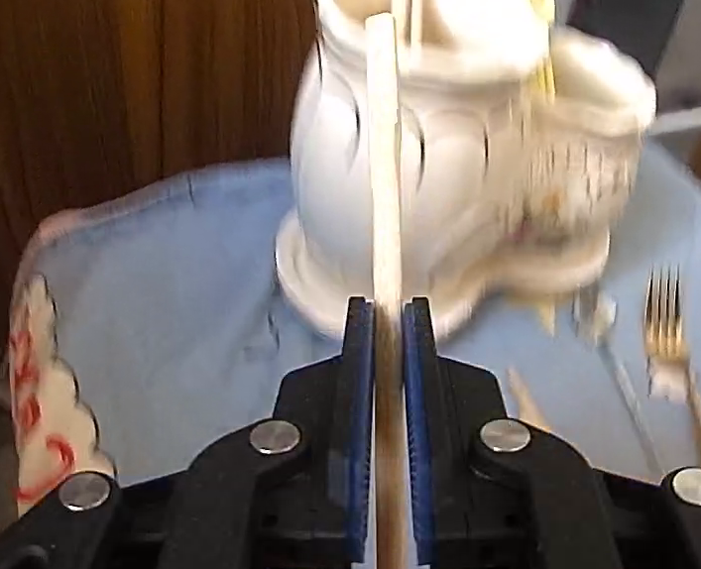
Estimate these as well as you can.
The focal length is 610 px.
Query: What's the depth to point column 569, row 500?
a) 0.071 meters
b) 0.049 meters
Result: a)
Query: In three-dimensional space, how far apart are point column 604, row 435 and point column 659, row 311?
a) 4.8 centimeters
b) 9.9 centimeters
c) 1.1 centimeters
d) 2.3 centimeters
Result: b)
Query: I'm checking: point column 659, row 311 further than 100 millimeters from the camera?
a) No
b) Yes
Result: b)
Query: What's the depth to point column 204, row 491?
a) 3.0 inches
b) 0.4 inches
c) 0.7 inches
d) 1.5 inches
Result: a)
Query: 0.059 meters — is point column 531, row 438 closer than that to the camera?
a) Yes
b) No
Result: b)
